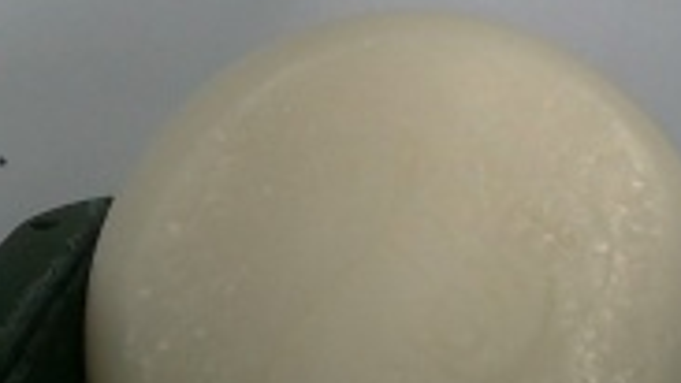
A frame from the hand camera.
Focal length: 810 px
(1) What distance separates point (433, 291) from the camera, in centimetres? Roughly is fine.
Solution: Its depth is about 7 centimetres.
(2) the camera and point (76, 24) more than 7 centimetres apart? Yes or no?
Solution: Yes.
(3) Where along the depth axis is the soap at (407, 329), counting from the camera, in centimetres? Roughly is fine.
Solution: 7 centimetres or so.
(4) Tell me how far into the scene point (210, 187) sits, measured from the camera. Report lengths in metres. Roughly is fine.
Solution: Approximately 0.07 metres.
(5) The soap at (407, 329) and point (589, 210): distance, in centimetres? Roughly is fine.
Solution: Best guess: 2 centimetres.
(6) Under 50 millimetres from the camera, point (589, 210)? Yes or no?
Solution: No.
